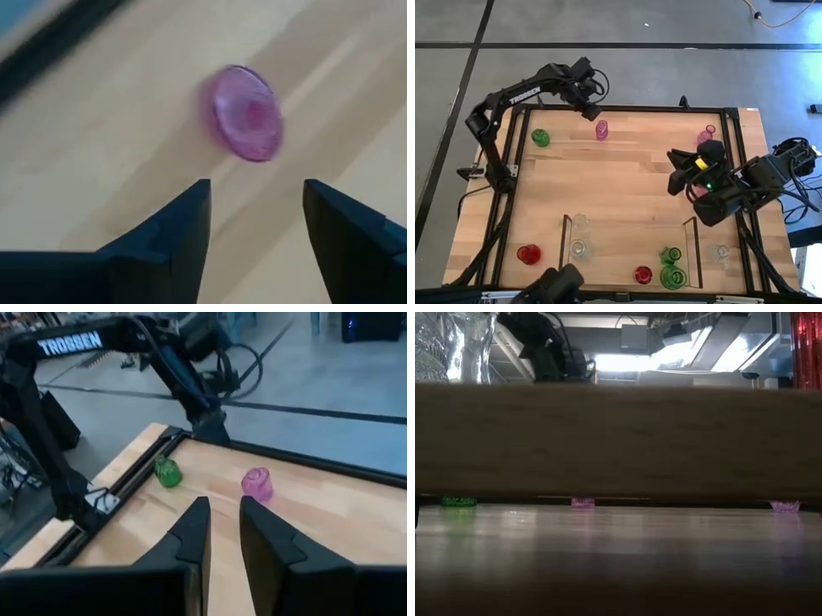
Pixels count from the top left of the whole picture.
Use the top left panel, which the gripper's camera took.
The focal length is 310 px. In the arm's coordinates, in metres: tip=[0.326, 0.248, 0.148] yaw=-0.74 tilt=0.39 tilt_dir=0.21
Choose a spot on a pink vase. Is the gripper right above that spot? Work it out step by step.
Pink vase: at (248, 114)
Spot straight below the gripper: (198, 155)
Offset right in the image ≈ 0.020 m
Offset up in the image ≈ 0.032 m
Image right, in the arm's axes = (cos(yaw), sin(yaw)) = (cos(-0.74), sin(-0.74)) = (0.738, -0.674)
Image up, in the arm's axes = (-sin(yaw), cos(yaw)) = (0.674, 0.738)
Move = offset right × image right + offset up × image up = 0.020 × (0.738, -0.674) + 0.032 × (0.674, 0.738) = (0.036, 0.010) m
Goal = tip + move = (0.326, 0.248) + (0.036, 0.010) = (0.362, 0.258) m
Length of the move = √(0.036² + 0.010²) = 0.037 m
Lined up (within 0.02 m)? 0.037 ≥ 0.02, so no
